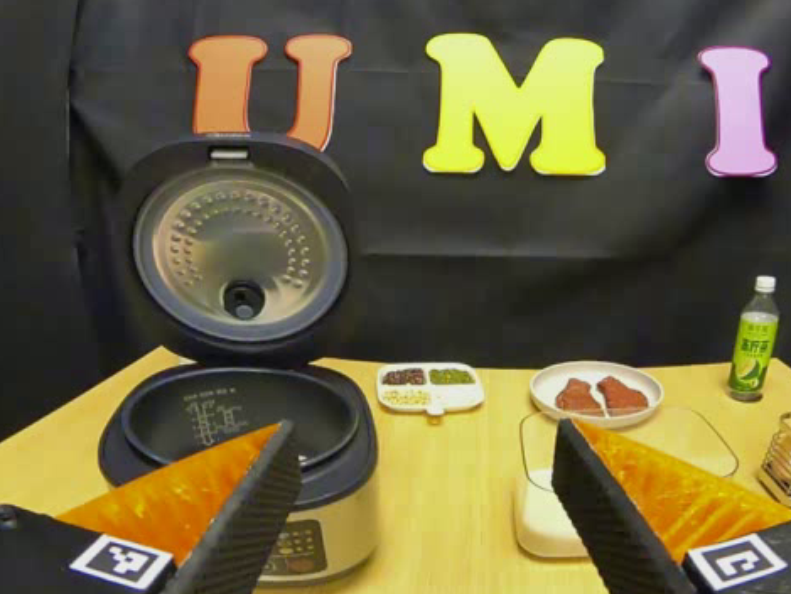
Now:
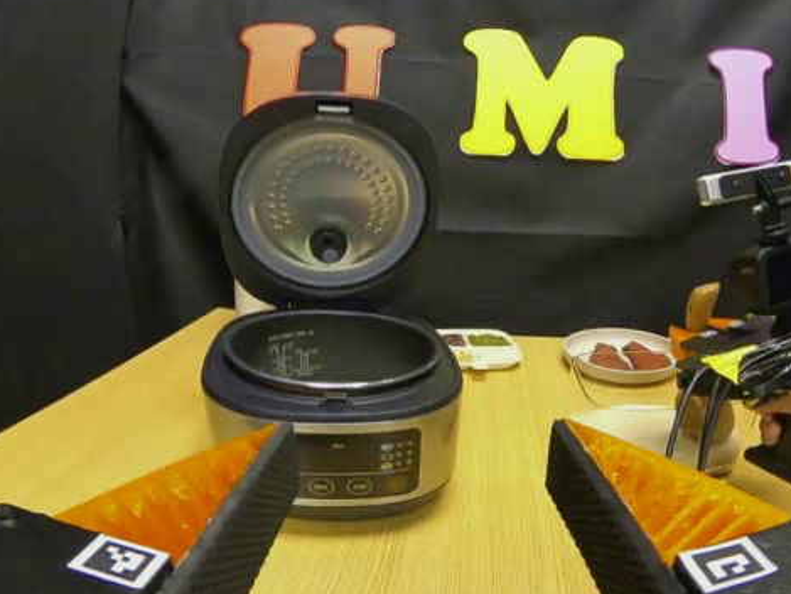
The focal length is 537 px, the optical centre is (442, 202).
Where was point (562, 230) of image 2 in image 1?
[537, 252]
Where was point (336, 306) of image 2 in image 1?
[255, 363]
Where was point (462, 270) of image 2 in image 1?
[429, 298]
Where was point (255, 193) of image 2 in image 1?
[160, 244]
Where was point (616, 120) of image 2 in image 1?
[596, 130]
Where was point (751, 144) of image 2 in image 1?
[745, 152]
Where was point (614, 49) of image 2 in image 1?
[593, 52]
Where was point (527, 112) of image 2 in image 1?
[496, 124]
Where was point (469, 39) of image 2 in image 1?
[432, 46]
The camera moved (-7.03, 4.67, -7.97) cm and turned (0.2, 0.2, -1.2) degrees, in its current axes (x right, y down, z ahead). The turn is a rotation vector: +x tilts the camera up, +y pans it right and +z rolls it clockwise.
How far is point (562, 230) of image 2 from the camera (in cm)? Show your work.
In image 1: (537, 252)
Lens distortion: too large to triangulate
Depth ≈ 105.5 cm
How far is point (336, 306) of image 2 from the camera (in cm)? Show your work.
In image 1: (255, 363)
Lens distortion: too large to triangulate
Depth ≈ 53.0 cm
